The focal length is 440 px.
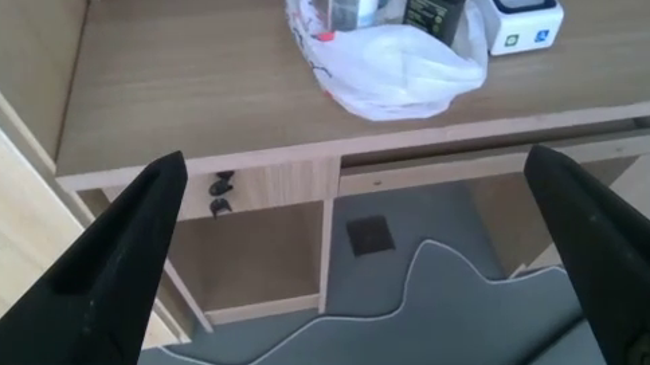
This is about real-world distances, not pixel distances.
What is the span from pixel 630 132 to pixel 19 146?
0.759 m

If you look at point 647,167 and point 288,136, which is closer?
point 288,136

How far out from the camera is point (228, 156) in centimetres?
46.9

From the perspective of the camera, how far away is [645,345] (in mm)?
84

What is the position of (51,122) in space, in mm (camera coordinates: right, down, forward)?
(-292, -64, 462)

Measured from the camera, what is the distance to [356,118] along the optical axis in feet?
1.654

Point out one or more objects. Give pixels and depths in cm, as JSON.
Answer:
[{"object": "bag", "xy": [402, 59], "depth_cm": 45.7}]

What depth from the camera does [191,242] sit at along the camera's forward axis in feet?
3.217

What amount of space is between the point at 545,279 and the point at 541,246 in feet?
0.695

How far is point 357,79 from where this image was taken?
18.37 inches

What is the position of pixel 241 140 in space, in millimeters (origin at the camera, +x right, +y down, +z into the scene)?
(-92, -45, 481)

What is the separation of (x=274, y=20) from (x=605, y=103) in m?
0.429

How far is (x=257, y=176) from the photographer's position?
524 millimetres

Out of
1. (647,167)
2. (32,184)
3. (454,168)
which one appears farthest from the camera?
(647,167)

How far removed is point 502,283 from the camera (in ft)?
3.613

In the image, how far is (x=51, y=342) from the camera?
70 mm

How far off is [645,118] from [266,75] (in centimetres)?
54.0

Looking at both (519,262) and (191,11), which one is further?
(519,262)
